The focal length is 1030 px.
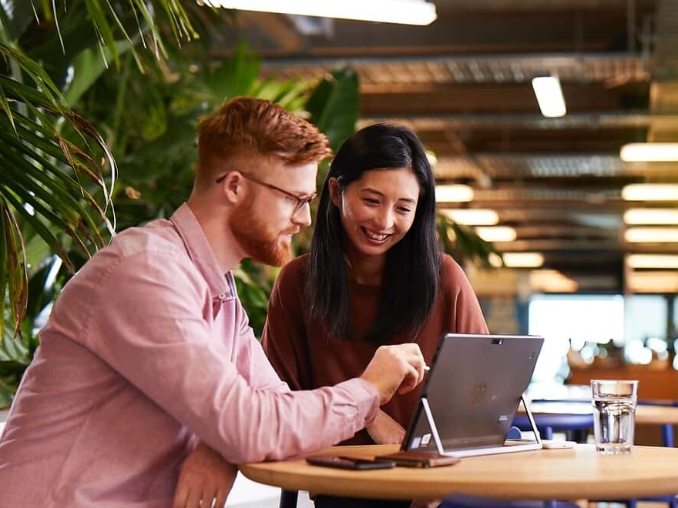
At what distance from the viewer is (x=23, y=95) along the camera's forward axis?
2071 mm

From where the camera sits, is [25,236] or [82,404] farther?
[25,236]

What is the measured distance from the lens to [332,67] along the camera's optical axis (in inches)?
339

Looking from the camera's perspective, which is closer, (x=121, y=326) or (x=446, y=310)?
(x=121, y=326)

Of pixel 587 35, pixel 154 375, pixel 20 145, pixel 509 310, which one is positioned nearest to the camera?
pixel 154 375

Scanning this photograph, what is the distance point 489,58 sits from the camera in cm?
840

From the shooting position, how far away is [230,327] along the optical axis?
1.75 m

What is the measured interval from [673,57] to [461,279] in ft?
20.5

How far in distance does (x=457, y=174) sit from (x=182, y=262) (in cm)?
1355

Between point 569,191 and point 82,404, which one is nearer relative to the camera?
point 82,404

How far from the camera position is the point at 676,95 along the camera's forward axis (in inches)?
357

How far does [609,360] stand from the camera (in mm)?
14359

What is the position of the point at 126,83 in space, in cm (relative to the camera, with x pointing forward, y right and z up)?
(456, -93, 75)

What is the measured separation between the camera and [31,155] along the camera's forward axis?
6.97ft

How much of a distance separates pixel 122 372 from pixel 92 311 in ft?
0.32

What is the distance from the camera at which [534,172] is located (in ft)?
46.6

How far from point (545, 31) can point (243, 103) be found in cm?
812

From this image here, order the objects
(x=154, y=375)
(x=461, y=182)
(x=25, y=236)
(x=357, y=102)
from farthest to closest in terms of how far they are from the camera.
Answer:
(x=461, y=182), (x=357, y=102), (x=25, y=236), (x=154, y=375)

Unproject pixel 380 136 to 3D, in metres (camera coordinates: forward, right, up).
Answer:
(2.15, 0.09, 0.25)

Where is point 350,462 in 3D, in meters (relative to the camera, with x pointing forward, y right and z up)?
(1.45, 0.02, -0.29)

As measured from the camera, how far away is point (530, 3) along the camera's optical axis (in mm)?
8362

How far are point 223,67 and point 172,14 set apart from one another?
2.92 meters

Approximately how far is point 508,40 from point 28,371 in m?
8.23
